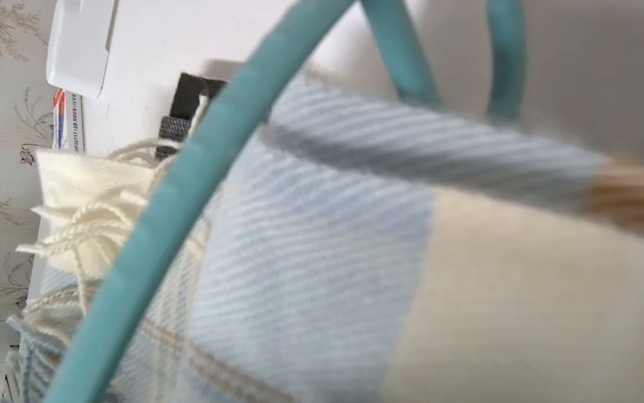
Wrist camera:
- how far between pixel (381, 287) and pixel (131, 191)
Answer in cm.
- 16.0cm
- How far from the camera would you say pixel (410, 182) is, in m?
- 0.072m
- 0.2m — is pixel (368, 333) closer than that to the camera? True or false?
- true
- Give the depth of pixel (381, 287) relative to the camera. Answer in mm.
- 80mm
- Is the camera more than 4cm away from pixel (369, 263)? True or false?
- true
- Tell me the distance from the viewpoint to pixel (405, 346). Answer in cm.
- 7.9cm
